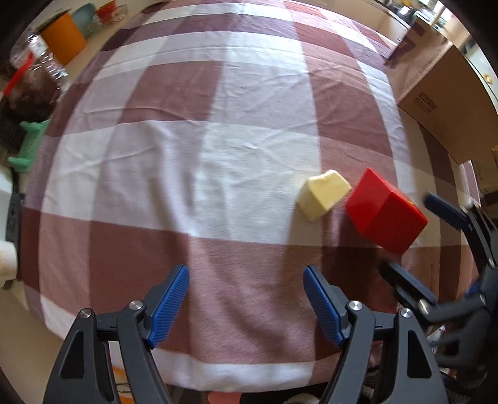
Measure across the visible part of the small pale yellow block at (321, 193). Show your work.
Real size: about 2.5 cm
Opposite edges: (307, 178), (333, 206)
Size in pixels = sqrt((333 - 307)^2 + (206 - 178)^2) = 38 px
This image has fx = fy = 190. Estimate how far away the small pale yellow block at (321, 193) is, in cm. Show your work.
Distance from the camera = focal length * real size / size in pixels = 190 * 2.5 / 38 = 12.5 cm
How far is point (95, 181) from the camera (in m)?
0.141
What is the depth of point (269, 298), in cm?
13.5
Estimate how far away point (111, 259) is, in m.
0.131
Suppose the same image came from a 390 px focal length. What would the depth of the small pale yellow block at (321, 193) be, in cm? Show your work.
Distance from the camera = focal length * real size / size in pixels = 390 * 2.5 / 38 = 25.7 cm
